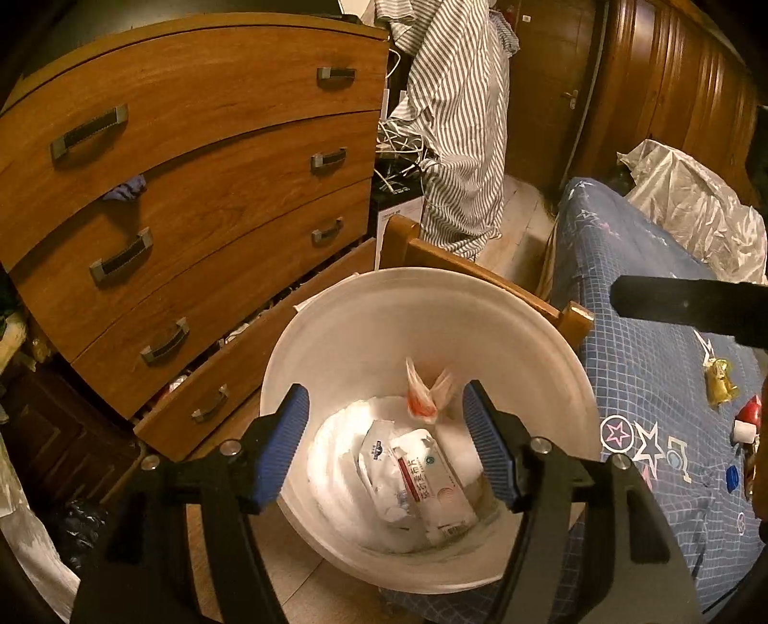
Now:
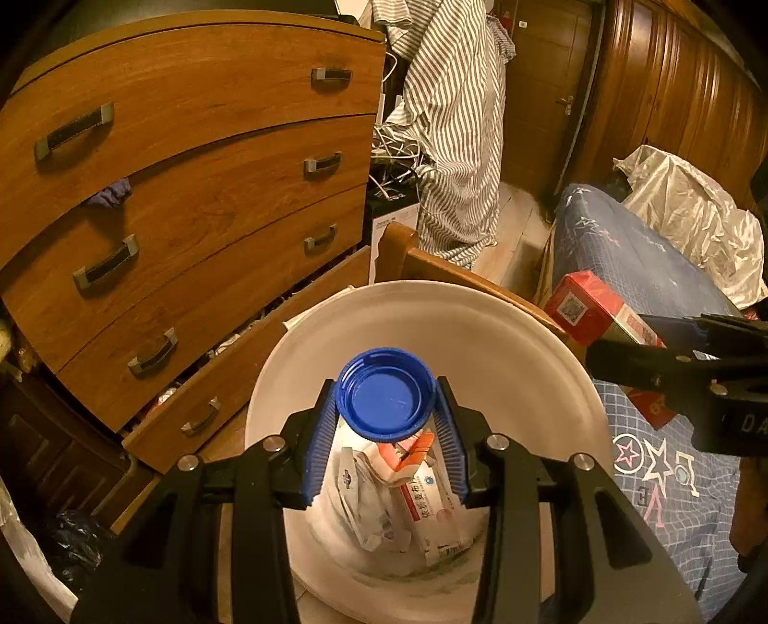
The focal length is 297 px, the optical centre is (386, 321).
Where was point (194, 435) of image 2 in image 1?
[204, 422]
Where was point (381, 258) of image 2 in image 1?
[385, 249]
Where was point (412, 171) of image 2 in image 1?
[416, 165]
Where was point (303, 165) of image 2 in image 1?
[310, 161]
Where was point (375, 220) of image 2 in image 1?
[380, 212]
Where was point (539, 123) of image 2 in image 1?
[544, 117]
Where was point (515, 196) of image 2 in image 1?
[520, 189]
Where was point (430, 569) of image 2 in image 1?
[433, 546]
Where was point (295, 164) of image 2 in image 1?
[302, 160]
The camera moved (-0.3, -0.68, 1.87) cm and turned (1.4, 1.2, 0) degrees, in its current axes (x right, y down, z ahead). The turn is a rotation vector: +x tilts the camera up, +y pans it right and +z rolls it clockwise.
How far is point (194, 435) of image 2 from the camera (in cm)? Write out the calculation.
Match in image 1: (204, 422)
Lens distortion: too large to triangulate
Depth by eye ≈ 47.7 cm
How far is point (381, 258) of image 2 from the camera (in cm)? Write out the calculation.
Match in image 1: (385, 249)
Lens distortion: small
With the camera's turn undone = (385, 249) rotated by (-1.4, -1.2, 0) degrees = (379, 257)
Shift in x = 379 − 381 = -2 px, too small to triangulate
Depth by eye ≈ 30.1 cm
